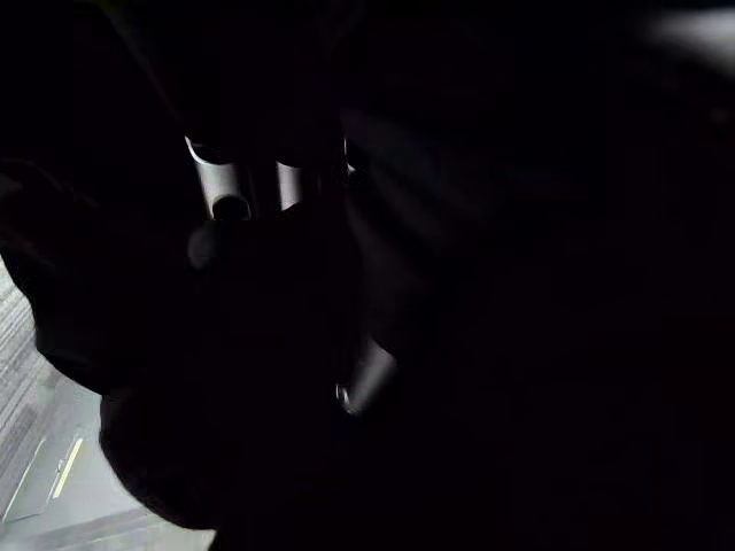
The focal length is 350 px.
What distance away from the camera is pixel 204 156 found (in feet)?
0.292

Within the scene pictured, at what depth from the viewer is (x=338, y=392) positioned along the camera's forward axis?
9.4cm

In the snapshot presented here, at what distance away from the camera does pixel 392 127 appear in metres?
0.052

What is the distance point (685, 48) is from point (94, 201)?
0.132m

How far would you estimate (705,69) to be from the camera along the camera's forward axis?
0.063 metres

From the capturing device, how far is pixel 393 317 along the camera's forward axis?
65 mm

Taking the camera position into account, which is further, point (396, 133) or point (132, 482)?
point (132, 482)

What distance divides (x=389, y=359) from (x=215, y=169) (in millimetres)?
67

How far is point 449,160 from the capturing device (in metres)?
0.049

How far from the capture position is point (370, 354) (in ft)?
0.250

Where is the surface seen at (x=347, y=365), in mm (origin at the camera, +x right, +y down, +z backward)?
(-8, 22, -98)

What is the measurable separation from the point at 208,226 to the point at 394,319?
6.3 cm

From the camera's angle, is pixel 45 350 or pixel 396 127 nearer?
pixel 396 127

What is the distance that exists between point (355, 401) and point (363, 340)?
1.7cm

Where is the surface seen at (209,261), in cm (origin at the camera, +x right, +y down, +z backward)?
(-4.5, -0.7, -9.3)

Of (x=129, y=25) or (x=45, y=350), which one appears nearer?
(x=129, y=25)

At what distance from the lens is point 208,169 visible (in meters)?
0.091

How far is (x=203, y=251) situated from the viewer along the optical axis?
0.094 metres

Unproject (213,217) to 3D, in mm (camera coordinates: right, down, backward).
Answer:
(-46, -19, -98)
